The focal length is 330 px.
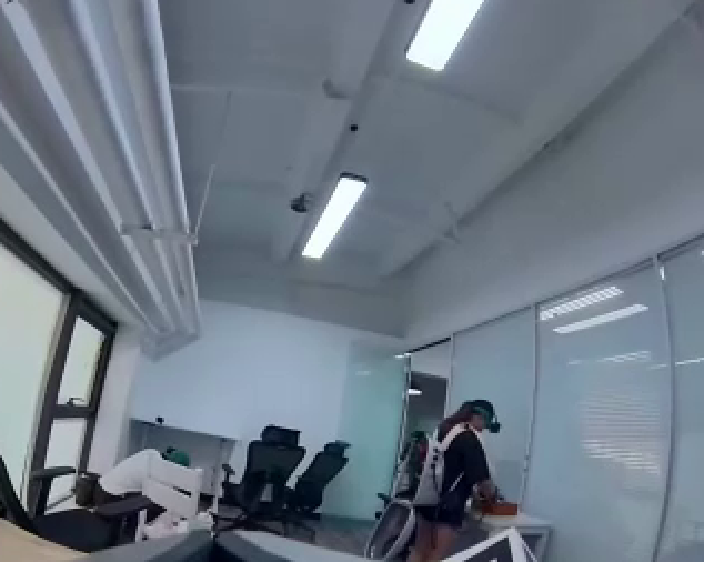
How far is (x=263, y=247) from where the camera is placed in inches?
175.08

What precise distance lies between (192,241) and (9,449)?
1.697 m

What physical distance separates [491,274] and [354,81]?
7.224 feet

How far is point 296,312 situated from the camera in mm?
4342

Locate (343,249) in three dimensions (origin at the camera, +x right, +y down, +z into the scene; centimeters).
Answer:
(-11.0, -40.7, 462.5)

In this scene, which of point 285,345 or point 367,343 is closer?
point 285,345

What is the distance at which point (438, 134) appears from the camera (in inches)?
116.02

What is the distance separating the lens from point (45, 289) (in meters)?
1.470

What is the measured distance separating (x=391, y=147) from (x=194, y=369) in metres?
3.069

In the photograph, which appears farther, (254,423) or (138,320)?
(254,423)

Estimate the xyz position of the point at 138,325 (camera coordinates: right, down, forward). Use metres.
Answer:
(-1.939, 0.344, 2.656)

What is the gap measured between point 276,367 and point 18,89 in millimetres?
3630

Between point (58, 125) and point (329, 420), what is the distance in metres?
3.836

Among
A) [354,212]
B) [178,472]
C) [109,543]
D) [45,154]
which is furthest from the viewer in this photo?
[354,212]

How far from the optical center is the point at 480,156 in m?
3.130

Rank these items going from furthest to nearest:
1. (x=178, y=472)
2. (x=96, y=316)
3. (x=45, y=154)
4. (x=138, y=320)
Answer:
(x=138, y=320)
(x=96, y=316)
(x=178, y=472)
(x=45, y=154)

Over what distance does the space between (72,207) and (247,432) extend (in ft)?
9.990

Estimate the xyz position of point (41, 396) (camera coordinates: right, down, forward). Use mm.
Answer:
(-1938, 663, 1406)

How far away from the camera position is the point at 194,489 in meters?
1.115

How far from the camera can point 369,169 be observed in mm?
3348

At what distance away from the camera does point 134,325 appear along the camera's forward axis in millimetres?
2655

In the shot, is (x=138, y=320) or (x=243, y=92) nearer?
(x=243, y=92)

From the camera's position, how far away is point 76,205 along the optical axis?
1.275 metres
